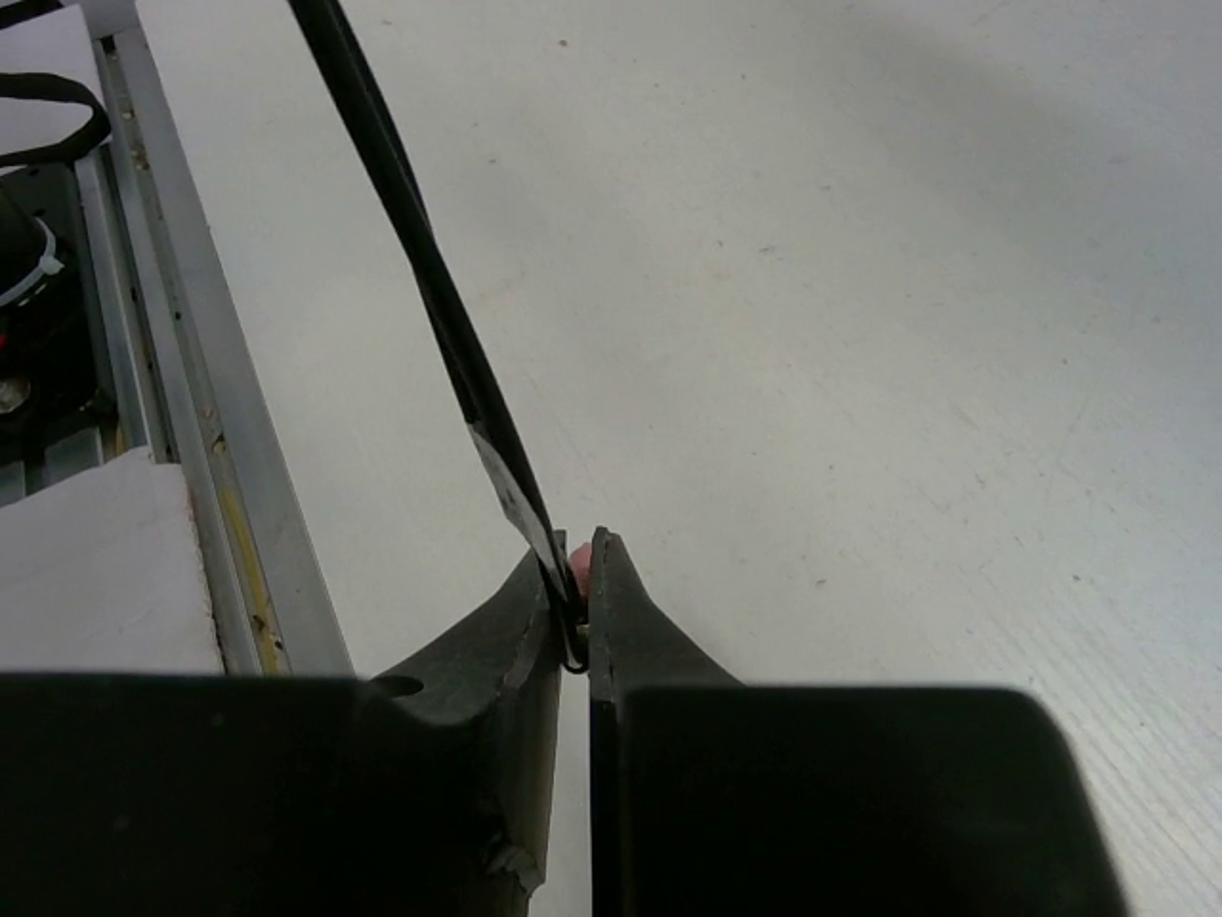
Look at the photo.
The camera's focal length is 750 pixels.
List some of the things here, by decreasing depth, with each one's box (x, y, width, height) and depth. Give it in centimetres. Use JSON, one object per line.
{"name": "black strap", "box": [0, 73, 111, 95], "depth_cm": 31.2}
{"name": "white board", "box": [141, 0, 1081, 915], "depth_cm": 26.9}
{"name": "white board", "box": [0, 449, 223, 225], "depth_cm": 25.7}

